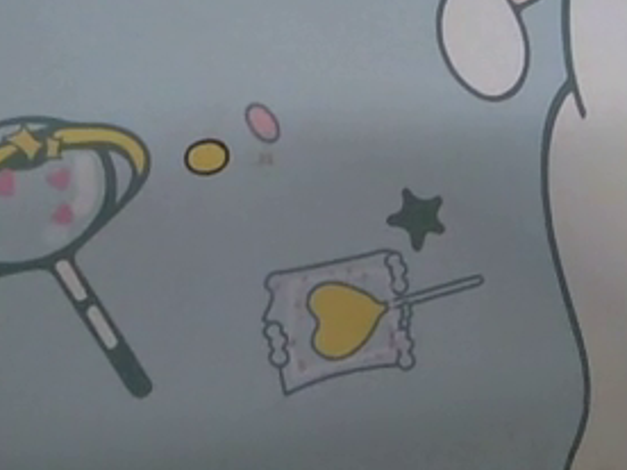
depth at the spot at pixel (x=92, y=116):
7.8 cm
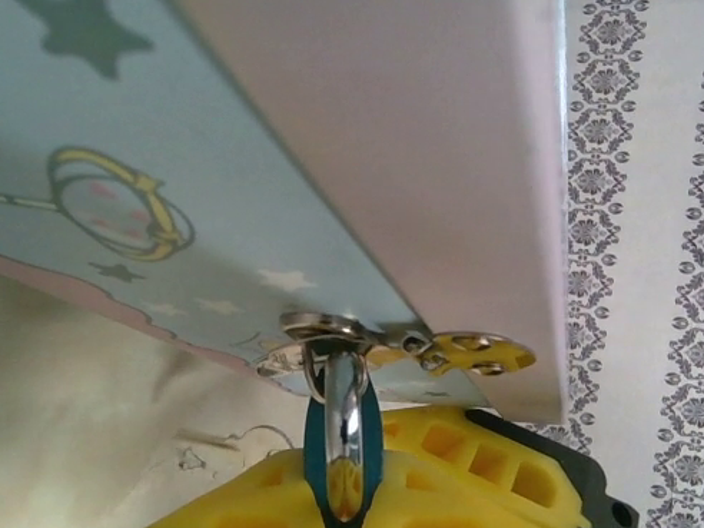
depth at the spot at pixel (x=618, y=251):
63.4 cm
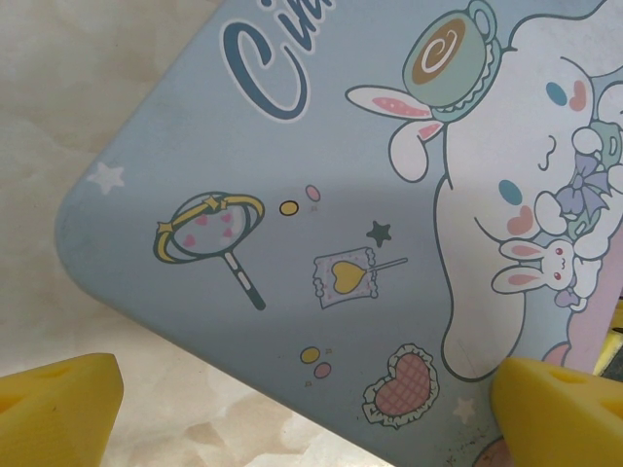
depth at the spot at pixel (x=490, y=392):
9.2 cm
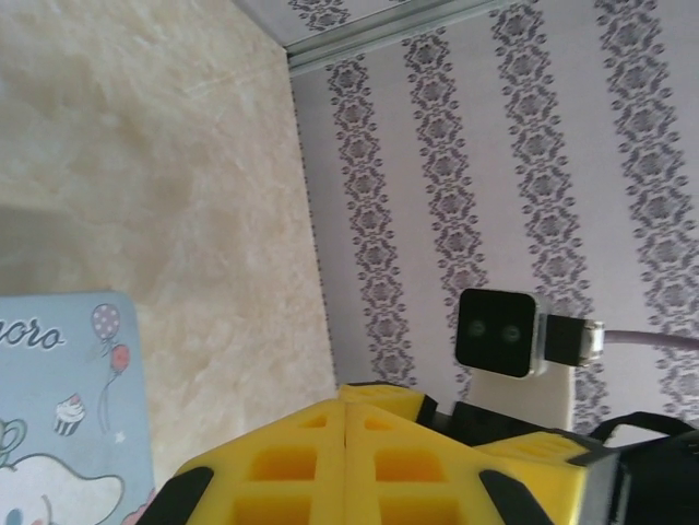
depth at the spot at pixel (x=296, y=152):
64.8 cm
